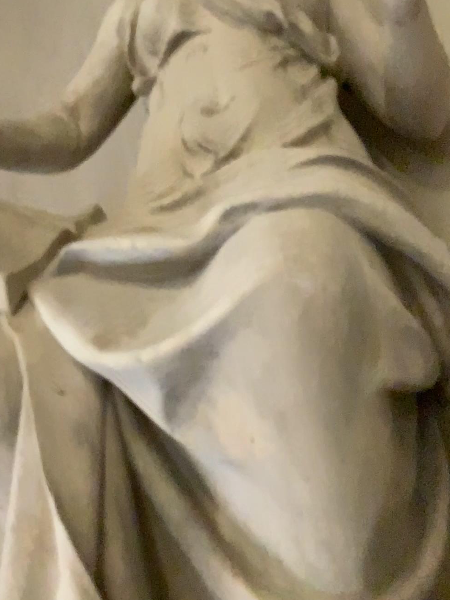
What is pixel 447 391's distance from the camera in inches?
58.4

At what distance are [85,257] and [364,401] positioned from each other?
645mm

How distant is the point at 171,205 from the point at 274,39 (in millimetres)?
711

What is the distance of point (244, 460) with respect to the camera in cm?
111

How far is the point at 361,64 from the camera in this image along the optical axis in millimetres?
2215

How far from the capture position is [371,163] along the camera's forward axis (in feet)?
7.52

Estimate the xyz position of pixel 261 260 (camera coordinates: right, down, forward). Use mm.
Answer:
(54, -60, 1088)

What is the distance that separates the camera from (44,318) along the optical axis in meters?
1.30

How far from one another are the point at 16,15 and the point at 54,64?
0.28 m

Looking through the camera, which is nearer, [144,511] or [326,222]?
[326,222]

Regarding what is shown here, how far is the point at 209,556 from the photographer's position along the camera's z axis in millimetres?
1192

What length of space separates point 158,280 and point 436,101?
3.80 feet

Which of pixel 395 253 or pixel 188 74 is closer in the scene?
pixel 395 253

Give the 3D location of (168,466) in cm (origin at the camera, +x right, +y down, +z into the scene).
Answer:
(-10, 29, 126)

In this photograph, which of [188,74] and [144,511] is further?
[188,74]

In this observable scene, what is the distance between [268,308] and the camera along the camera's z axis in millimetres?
1049

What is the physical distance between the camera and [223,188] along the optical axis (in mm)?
1486

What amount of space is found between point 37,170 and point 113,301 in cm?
95

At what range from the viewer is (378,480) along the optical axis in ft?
3.75

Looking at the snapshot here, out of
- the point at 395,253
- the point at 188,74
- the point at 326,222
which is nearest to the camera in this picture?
the point at 326,222

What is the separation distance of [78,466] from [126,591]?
0.68ft

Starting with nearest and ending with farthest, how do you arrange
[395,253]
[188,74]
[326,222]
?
[326,222] → [395,253] → [188,74]

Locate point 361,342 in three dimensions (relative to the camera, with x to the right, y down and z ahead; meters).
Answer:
(0.21, 0.06, 1.12)
